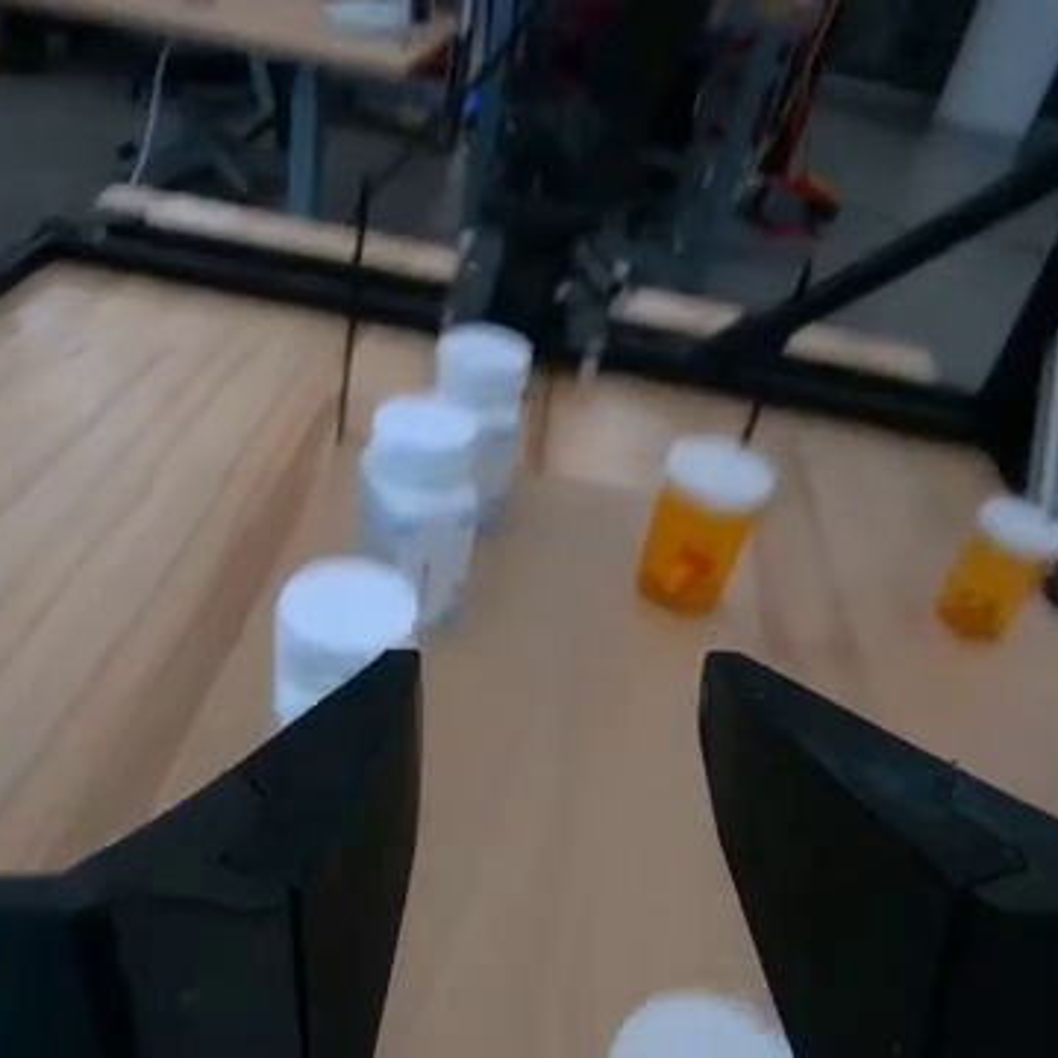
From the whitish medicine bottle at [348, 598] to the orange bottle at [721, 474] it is 0.193 metres.
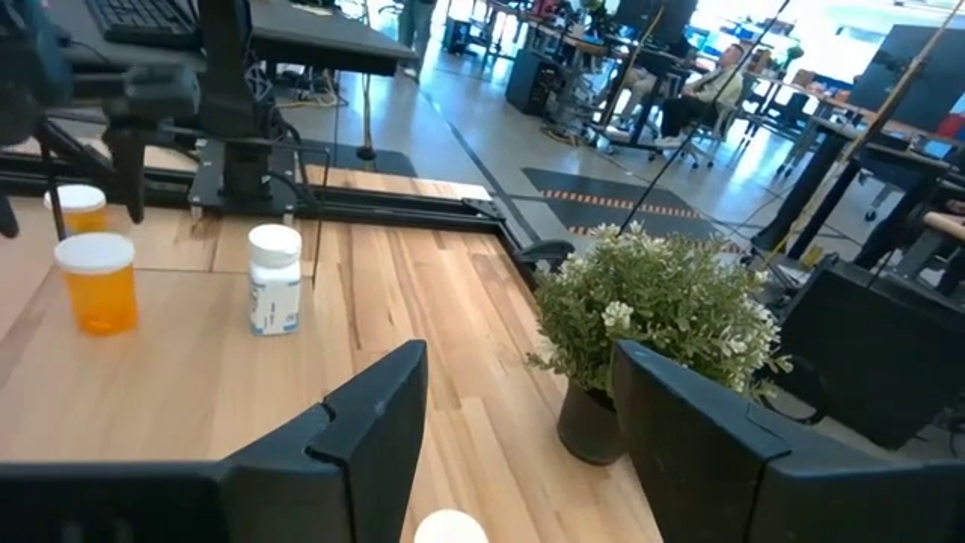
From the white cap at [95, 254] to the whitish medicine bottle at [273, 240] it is 0.119 metres.
